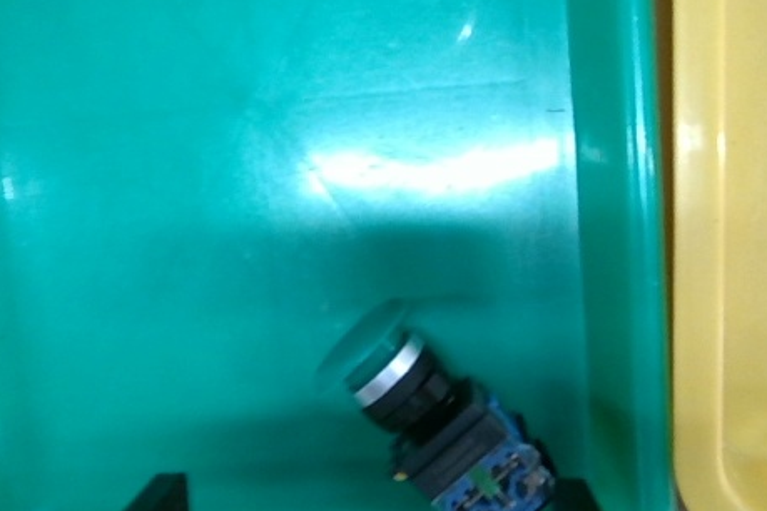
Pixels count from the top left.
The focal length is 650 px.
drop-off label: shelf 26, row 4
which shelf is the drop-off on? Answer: Shelf 26
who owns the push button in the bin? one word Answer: Unknown
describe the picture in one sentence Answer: A push button switch with a green mushroom head, a silver ring and a black and blue body lies in a green bin, with part of a yellow bin along the right edge.
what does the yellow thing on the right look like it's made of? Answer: It looks like smooth molded plastic.
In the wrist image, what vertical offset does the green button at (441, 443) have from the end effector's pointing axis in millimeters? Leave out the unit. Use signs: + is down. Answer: -1
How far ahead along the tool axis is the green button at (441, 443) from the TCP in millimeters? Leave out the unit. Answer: 32
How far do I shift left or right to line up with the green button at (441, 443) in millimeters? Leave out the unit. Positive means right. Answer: +18
